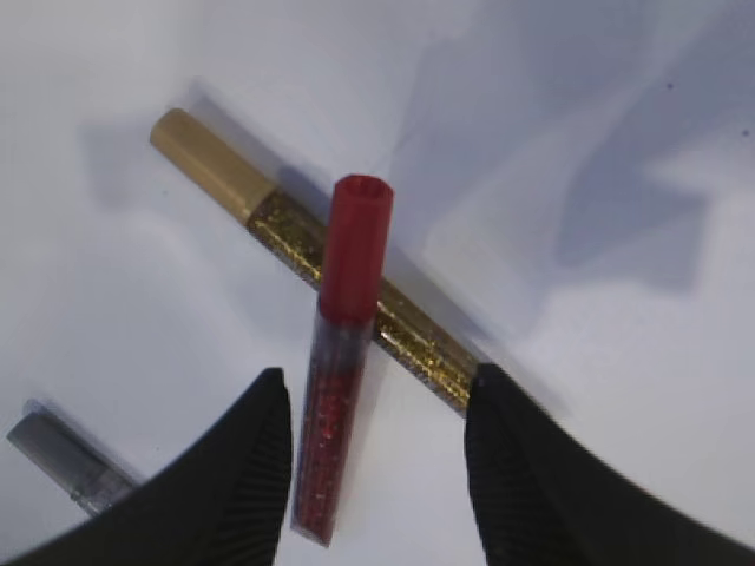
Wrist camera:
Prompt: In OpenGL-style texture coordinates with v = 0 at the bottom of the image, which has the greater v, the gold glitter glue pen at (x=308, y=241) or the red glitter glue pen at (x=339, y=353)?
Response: the gold glitter glue pen

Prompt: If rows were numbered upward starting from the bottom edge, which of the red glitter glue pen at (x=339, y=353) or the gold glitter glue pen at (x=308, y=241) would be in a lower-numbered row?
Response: the red glitter glue pen

